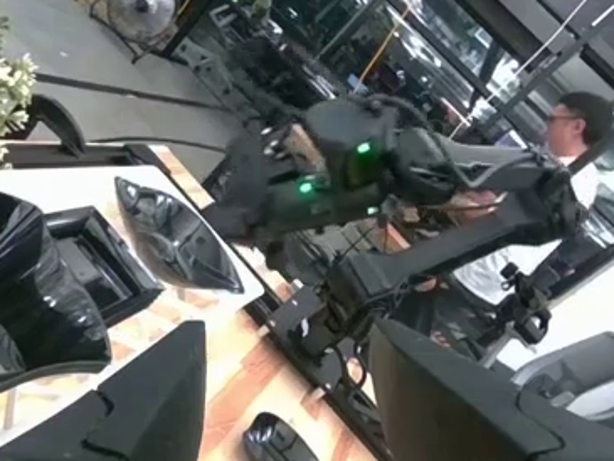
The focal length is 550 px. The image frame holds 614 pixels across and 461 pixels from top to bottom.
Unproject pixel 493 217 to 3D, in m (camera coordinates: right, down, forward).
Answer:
(0.218, -0.014, 0.677)

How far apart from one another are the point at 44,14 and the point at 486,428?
3898 millimetres

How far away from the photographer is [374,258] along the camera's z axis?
2.224ft

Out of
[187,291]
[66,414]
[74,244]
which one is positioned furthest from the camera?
[187,291]

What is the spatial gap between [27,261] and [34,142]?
0.447m

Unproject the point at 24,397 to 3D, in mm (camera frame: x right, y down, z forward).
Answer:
(-114, 67, 205)

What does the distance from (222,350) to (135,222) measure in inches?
12.51

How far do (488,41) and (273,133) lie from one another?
12.405ft

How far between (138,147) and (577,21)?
378.3cm

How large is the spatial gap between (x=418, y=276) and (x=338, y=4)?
383.7 centimetres

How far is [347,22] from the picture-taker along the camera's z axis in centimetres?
411.6

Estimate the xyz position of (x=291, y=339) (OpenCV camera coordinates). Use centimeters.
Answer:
(-2.2, 14.4, 72.3)

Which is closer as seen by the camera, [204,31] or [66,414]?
[66,414]

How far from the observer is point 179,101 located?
4.006 metres

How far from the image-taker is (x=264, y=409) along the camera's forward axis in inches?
23.48

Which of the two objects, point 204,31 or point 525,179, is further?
point 204,31

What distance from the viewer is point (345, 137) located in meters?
0.517

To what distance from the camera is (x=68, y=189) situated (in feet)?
1.110

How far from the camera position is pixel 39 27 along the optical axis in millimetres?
3089

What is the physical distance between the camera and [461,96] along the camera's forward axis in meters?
4.010

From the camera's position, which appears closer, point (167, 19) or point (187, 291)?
point (187, 291)

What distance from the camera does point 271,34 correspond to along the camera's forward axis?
390.3cm

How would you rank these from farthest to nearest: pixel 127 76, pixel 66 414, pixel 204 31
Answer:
pixel 204 31, pixel 127 76, pixel 66 414
